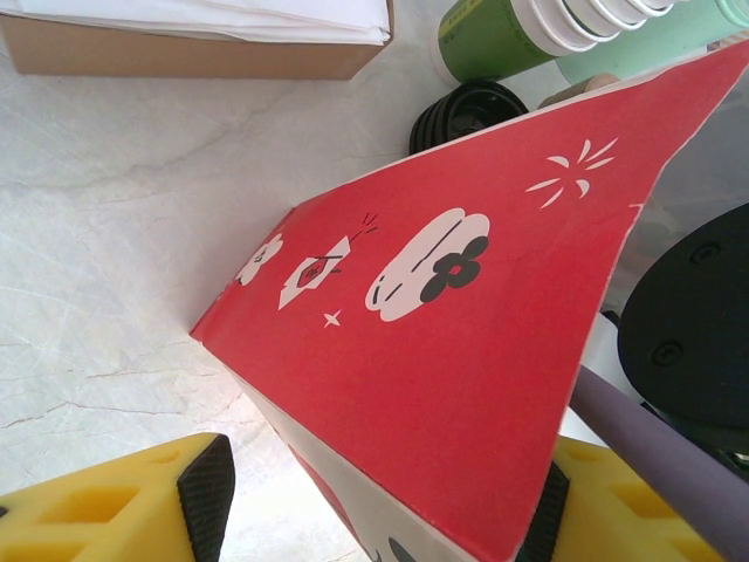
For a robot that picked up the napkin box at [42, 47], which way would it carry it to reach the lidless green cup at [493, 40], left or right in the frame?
right
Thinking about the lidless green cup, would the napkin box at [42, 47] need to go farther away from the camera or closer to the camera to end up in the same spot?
farther
